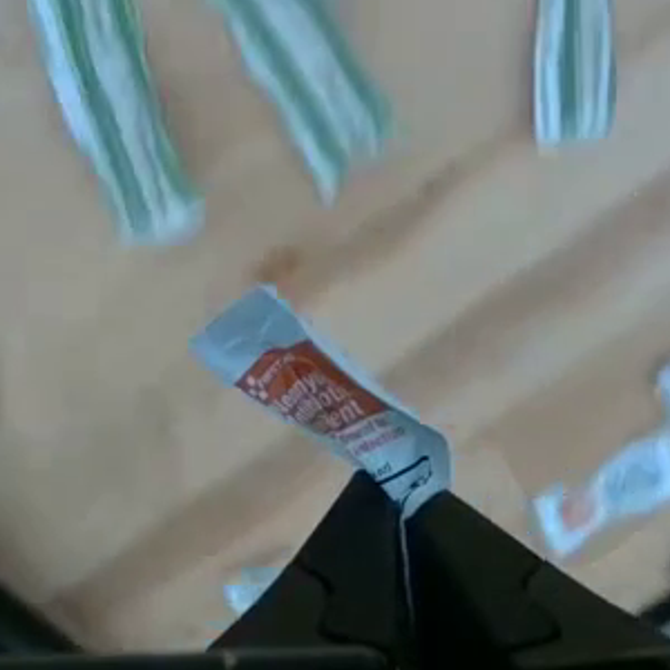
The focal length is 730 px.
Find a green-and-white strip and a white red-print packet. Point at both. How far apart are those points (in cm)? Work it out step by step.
Green-and-white strip: at (81, 1), depth ≈ 19.8 cm
White red-print packet: at (260, 349), depth ≈ 9.7 cm
Gap in the image plane ≈ 11.5 cm
Depth gap = 19.8 − 9.7 = 10.1 cm
Distance = √(gap in the image plane² + depth gap²) = √(11.5² + 10.1²) = 15.3 cm
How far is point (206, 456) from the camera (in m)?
0.262
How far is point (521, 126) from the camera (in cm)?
23.4
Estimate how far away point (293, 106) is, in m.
0.218
